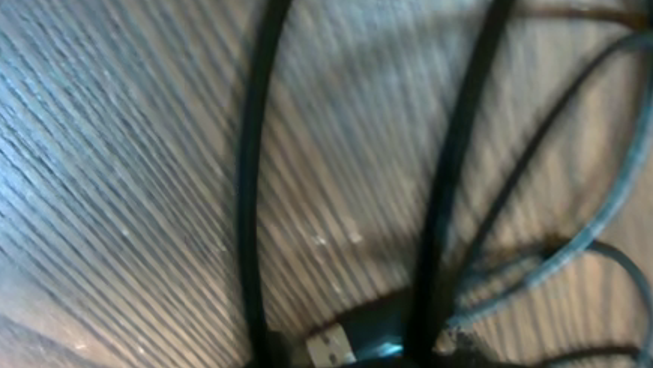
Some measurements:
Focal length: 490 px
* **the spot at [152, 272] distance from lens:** 13.8 centimetres
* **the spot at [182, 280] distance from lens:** 14.1 centimetres
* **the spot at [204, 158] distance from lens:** 12.4 centimetres
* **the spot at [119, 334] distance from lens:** 14.6 centimetres
